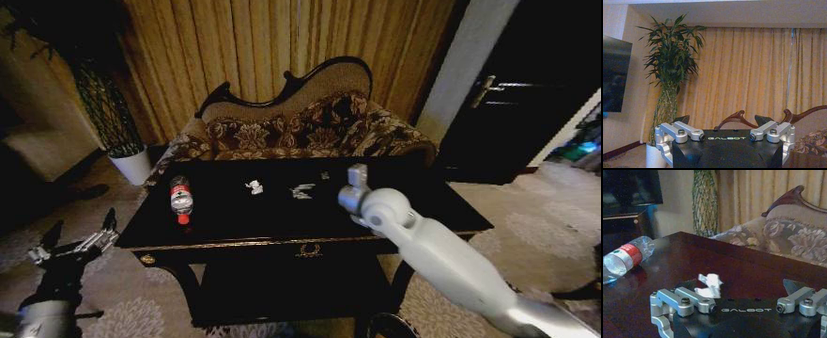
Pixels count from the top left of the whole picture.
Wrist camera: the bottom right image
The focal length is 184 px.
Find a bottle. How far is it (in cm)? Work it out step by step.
Location: (615, 261)
Edge pixels: (609, 252), (622, 276)
Apparent size = √((622 - 609)² + (276 - 252)²) = 27 px
True size ≈ 6.3 cm
Depth = focal length · true size / apparent size = 184 · 6.3 / 27 = 42.9 cm
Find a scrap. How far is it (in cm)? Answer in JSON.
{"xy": [708, 284], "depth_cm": 34.5}
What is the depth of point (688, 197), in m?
2.86
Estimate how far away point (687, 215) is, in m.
2.91
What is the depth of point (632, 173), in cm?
205.2
